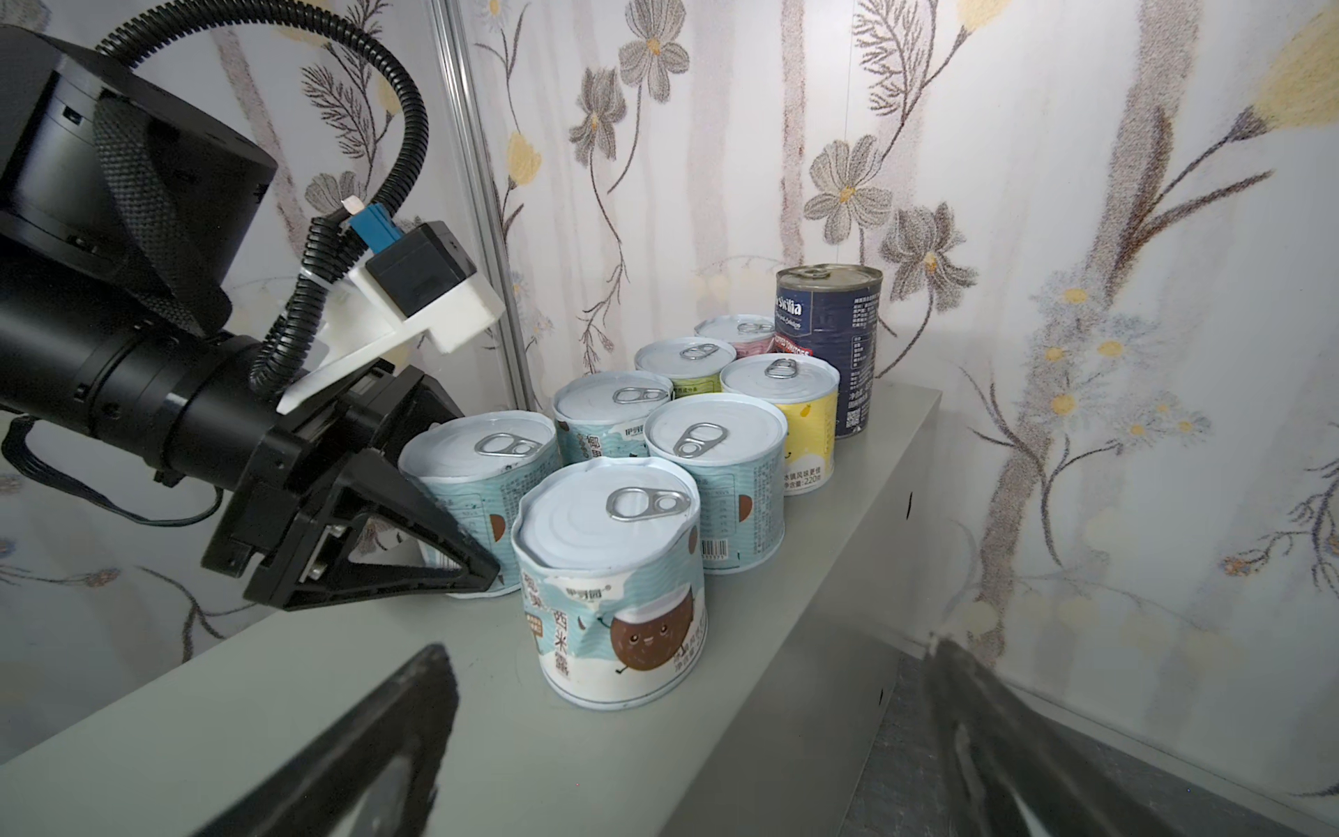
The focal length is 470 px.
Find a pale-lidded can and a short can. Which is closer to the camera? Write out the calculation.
Pale-lidded can: at (485, 457), depth ≈ 23.1 cm
Short can: at (690, 361), depth ≈ 34.1 cm
Comparison: 23.1 < 34.1
Closer to the camera: pale-lidded can
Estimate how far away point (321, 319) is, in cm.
18.4
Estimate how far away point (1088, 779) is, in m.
0.06
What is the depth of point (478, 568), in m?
0.22
